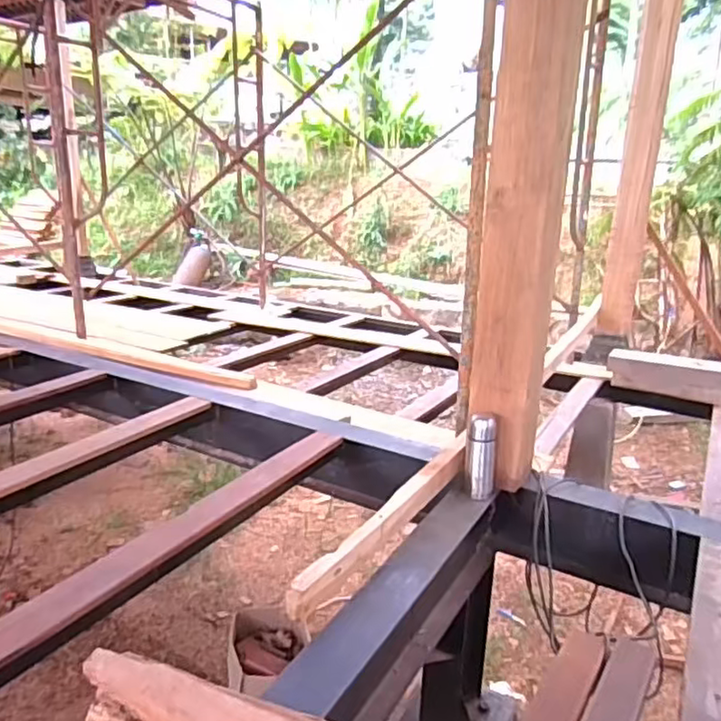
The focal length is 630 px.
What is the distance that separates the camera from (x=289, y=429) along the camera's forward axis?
6.727 feet

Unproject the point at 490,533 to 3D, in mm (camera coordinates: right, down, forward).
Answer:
(352, 470, 1699)

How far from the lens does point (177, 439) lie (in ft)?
7.485

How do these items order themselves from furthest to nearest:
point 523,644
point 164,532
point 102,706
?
1. point 523,644
2. point 164,532
3. point 102,706

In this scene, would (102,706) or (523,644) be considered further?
(523,644)

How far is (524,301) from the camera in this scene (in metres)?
1.443

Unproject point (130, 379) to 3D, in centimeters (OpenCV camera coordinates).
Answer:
(-93.4, 7.6, 255.3)

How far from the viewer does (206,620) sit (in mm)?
2524

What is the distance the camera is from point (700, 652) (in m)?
1.050

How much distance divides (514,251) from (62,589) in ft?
3.809

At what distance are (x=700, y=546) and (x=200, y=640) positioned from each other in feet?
5.953

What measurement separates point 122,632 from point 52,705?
38.1cm

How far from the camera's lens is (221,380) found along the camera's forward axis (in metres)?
2.455

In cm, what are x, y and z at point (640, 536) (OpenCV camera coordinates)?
(64.3, 40.4, 144.0)

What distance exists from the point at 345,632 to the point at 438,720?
2.629 ft

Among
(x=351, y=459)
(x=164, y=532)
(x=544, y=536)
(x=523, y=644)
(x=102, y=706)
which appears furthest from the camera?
(x=523, y=644)

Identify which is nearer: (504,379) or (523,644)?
(504,379)

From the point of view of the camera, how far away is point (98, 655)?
30.54 inches

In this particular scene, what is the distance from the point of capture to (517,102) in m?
1.364

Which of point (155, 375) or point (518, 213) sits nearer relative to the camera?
point (518, 213)

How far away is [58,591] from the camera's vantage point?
3.842ft

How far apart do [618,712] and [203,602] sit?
2056 mm

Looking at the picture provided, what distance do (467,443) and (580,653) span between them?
0.559 meters
